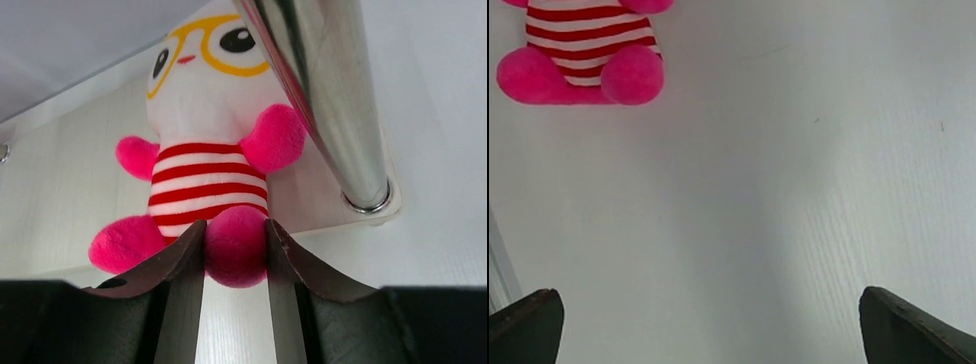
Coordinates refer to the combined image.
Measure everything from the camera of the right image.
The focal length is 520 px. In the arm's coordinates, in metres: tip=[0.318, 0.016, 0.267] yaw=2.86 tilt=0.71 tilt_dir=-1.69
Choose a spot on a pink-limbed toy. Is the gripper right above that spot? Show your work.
Pink-limbed toy: at (580, 29)
Where the gripper would land: (761, 204)
Offset right in the image ≈ -0.107 m
Offset up in the image ≈ 0.117 m
Image right, in the arm's axes = (cos(yaw), sin(yaw)) = (cos(2.86), sin(2.86)) = (-0.961, 0.278)
Image up, in the arm's axes = (-sin(yaw), cos(yaw)) = (-0.278, -0.961)
Move = offset right * image right + offset up * image up = -0.107 * (-0.961, 0.278) + 0.117 * (-0.278, -0.961) = (0.070, -0.142) m
Target = tip + move = (0.318, 0.016) + (0.070, -0.142) = (0.388, -0.126) m
Distance to move = sqrt(0.070^2 + (-0.142)^2) = 0.158 m
Lined up (within 0.02 m)? 0.158 >= 0.02, so no
